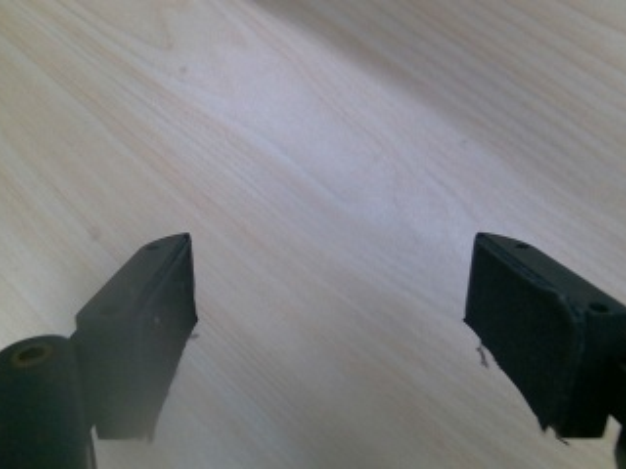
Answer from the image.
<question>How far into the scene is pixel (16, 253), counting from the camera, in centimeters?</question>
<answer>18.9 cm or so.</answer>
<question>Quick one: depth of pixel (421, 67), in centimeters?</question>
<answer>That's 18.3 cm.</answer>
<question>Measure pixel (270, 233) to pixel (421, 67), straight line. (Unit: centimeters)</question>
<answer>Roughly 9.5 cm.</answer>
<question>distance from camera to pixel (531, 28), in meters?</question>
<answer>The camera is 0.181 m from pixel (531, 28).</answer>
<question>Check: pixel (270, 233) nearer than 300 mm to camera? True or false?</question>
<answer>true</answer>
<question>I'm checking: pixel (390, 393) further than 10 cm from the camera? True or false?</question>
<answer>true</answer>
